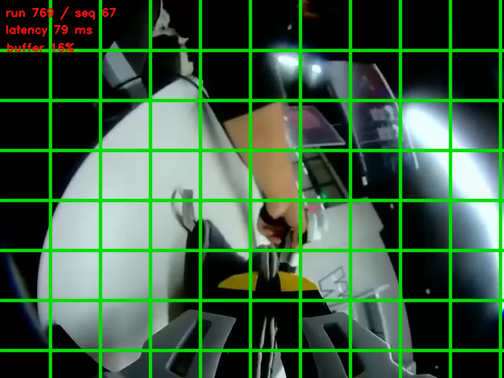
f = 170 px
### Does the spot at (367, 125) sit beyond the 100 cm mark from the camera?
no

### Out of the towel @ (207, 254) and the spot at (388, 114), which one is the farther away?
the spot at (388, 114)

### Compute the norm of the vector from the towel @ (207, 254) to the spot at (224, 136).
~29.3 cm

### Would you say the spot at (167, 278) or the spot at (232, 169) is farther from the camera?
the spot at (232, 169)

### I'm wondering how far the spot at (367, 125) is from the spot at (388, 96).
~26.0 cm

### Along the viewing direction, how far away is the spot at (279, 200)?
~31.9 cm

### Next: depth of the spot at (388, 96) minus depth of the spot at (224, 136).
~17.7 cm

